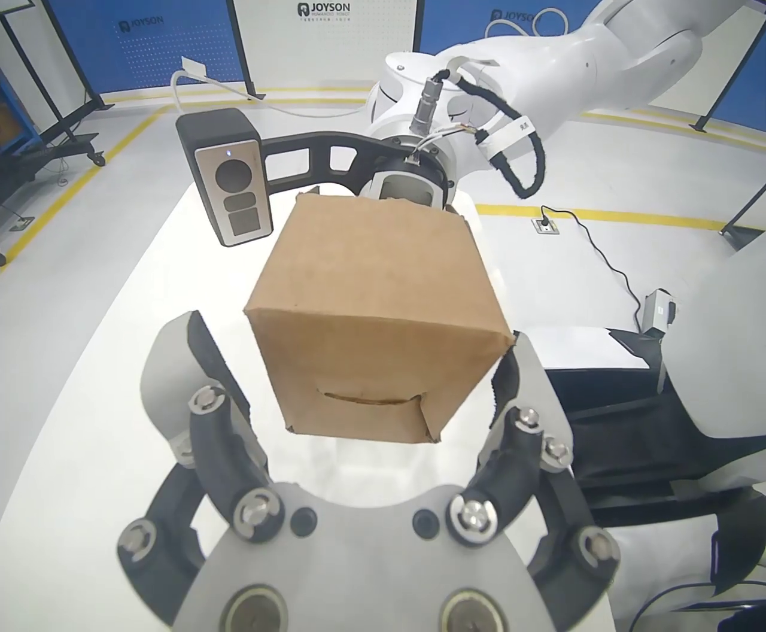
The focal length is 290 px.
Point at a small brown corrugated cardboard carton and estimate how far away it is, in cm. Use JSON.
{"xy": [373, 312], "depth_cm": 9.0}
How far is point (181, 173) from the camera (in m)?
1.759
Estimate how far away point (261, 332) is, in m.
0.096
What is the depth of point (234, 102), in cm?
242.9
